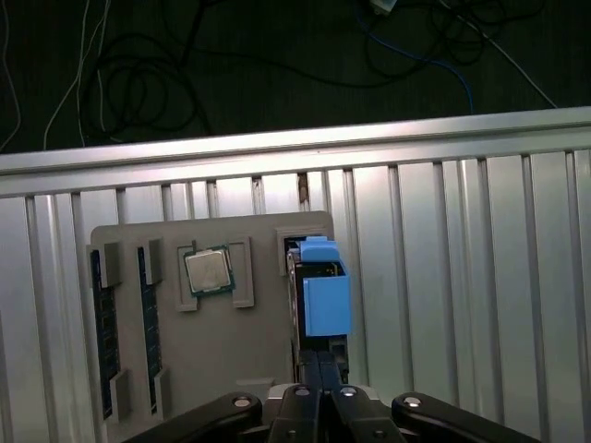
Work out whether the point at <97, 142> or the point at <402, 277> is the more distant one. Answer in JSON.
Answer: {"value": "point at <97, 142>"}
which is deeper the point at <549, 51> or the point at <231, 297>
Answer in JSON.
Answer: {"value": "point at <549, 51>"}
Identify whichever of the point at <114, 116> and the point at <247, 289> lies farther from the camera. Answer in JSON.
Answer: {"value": "point at <114, 116>"}
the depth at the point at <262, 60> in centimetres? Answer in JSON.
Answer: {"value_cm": 113.0}
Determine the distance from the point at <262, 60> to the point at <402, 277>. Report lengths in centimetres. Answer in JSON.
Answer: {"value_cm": 100.3}
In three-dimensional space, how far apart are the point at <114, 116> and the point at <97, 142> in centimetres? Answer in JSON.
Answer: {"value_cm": 9.8}
